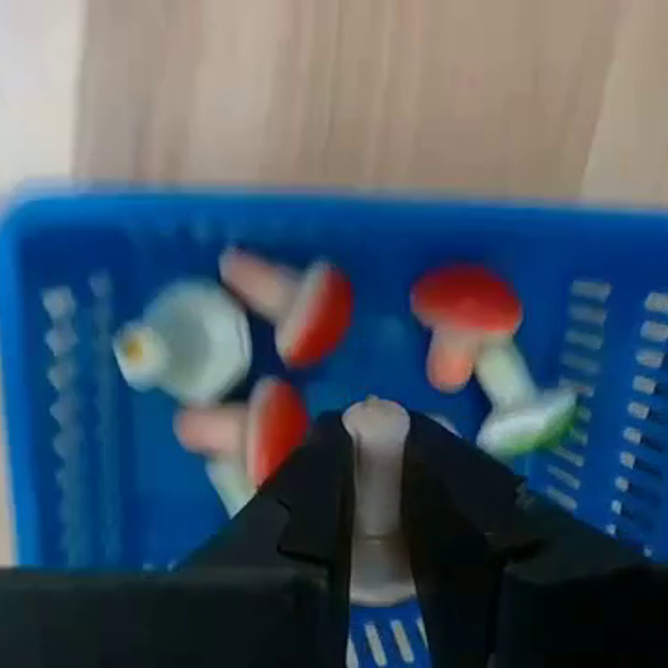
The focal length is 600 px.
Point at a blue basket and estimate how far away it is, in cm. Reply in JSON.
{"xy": [642, 284], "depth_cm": 14.8}
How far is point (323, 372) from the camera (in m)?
0.171
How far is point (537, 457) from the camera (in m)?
0.182
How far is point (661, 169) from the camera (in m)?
0.182
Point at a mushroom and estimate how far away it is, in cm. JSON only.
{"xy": [464, 303], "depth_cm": 15.4}
